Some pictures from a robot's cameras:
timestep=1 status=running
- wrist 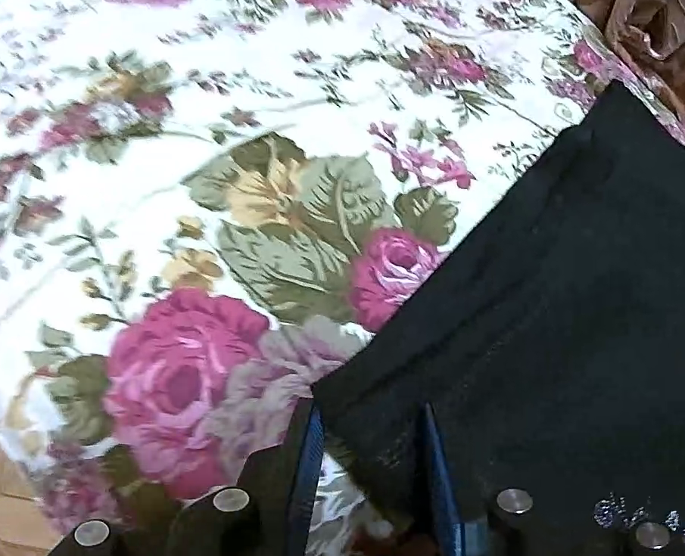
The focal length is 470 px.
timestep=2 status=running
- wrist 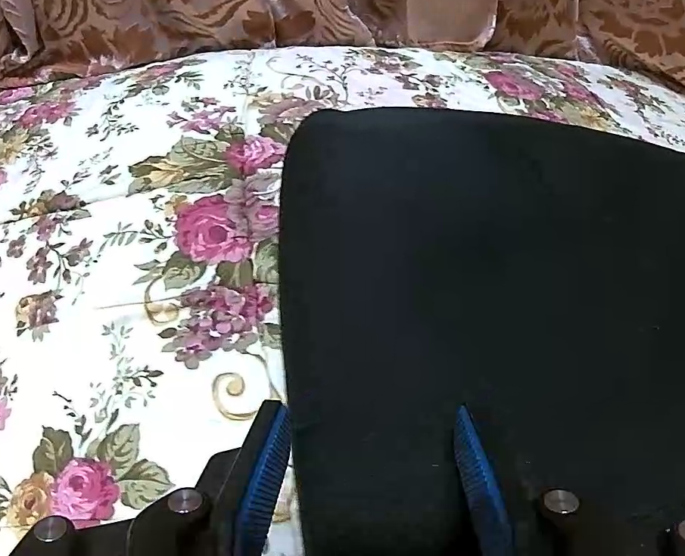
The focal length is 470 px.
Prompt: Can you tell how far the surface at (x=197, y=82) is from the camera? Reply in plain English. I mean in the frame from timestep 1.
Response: The surface at (x=197, y=82) is at a depth of 202 millimetres.

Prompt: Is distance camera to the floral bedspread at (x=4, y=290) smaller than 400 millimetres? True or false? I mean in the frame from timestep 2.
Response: true

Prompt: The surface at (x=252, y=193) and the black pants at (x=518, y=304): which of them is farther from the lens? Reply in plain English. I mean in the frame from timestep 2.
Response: Of the surface at (x=252, y=193) and the black pants at (x=518, y=304), the more remote from the camera is the surface at (x=252, y=193).

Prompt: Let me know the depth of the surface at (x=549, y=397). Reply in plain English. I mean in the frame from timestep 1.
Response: The camera is separated from the surface at (x=549, y=397) by 165 millimetres.

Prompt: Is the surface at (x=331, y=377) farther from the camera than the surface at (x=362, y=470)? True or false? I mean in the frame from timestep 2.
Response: true

